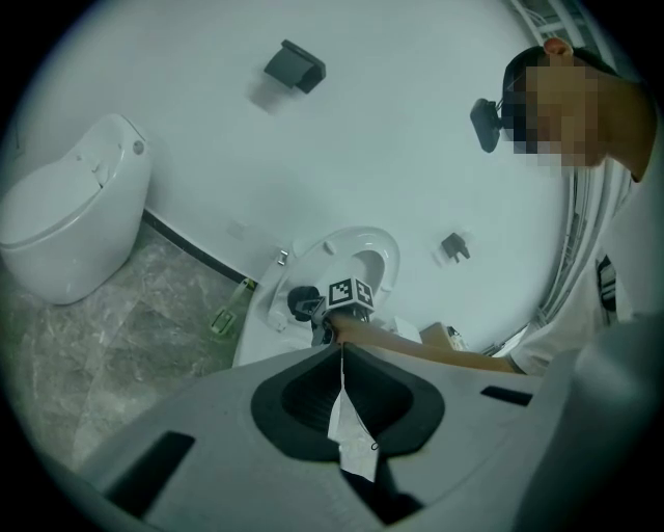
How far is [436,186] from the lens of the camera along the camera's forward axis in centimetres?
63.8

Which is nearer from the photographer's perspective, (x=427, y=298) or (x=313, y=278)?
(x=313, y=278)

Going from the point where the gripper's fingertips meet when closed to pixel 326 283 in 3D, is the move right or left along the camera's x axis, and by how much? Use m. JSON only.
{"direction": "left", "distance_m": 0.044}

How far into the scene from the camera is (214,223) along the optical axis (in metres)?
0.663

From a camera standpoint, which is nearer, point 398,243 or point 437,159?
point 437,159

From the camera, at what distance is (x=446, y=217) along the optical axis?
0.736 metres

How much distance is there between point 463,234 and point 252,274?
4.234 ft

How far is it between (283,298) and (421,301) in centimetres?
109.9

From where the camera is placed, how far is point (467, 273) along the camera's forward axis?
1.008 metres

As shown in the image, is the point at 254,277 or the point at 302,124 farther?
the point at 254,277

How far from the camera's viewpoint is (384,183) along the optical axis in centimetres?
62.8

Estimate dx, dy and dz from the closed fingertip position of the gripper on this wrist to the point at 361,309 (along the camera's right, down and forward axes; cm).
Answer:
(3.9, 3.2, 19.2)

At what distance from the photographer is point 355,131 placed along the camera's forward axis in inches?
19.62

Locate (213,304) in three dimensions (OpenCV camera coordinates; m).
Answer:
(-0.660, 0.208, 0.695)

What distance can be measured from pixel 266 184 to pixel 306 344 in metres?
0.656

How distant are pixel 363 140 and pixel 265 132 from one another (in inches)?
15.24

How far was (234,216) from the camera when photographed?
25.85 inches

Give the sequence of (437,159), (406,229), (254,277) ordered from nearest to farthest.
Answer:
1. (437,159)
2. (406,229)
3. (254,277)

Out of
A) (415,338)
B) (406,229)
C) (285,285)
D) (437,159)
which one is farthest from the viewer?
(415,338)

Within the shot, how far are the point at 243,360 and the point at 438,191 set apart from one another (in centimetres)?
101.4

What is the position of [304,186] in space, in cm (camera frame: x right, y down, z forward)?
(-14.0, -33.5, 61.6)

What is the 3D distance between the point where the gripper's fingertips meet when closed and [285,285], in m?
0.363

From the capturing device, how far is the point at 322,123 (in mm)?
472

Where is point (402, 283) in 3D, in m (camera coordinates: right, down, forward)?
(0.429, 0.116, 1.002)

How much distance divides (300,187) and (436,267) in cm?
93.6

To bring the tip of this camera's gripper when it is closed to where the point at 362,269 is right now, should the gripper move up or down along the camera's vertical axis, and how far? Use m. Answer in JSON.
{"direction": "up", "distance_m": 0.041}

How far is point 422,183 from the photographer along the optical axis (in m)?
0.631
